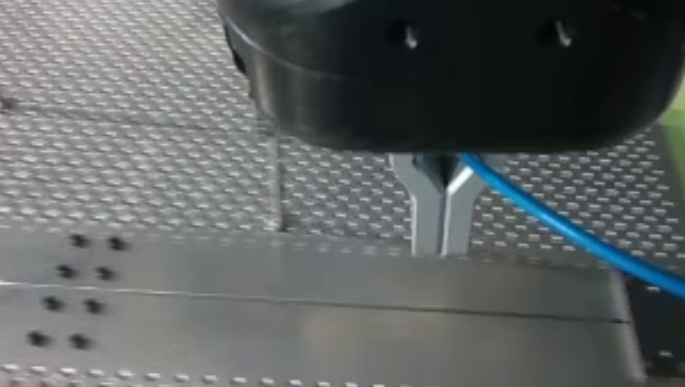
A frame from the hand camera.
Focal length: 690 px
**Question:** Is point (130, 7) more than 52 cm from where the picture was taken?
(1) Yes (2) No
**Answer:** (1) Yes

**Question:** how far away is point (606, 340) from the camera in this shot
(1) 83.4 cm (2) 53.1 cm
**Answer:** (2) 53.1 cm

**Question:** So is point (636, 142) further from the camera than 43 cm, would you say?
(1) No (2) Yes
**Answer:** (2) Yes

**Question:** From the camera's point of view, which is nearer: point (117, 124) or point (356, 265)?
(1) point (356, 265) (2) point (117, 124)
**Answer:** (1) point (356, 265)

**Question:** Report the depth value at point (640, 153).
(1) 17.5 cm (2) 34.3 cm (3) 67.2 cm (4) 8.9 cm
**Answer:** (3) 67.2 cm

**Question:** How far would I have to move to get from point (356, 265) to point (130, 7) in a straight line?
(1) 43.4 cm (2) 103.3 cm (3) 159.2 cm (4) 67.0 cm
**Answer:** (1) 43.4 cm

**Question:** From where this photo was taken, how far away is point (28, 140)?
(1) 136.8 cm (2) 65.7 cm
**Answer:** (2) 65.7 cm

